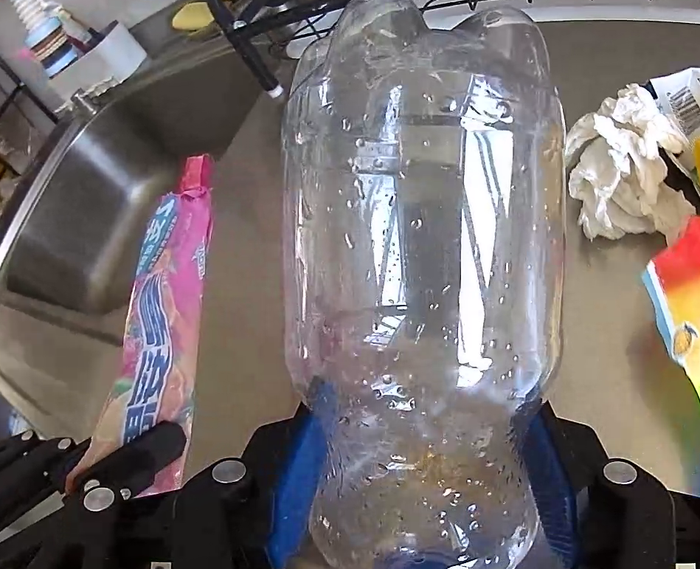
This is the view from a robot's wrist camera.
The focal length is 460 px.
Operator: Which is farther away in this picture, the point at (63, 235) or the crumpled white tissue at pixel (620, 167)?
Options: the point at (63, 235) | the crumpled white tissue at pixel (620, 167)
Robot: the point at (63, 235)
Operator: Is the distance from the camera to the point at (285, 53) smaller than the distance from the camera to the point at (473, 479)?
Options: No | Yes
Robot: No
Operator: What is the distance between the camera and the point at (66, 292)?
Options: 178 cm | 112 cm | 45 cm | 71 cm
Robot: 71 cm
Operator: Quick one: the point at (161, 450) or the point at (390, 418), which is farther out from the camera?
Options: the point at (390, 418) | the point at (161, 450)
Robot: the point at (161, 450)
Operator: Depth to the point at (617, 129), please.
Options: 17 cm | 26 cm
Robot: 17 cm
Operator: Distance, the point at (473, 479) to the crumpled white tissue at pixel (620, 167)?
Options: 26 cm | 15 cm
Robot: 15 cm
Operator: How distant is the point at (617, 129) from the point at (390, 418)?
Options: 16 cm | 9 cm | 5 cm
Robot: 16 cm
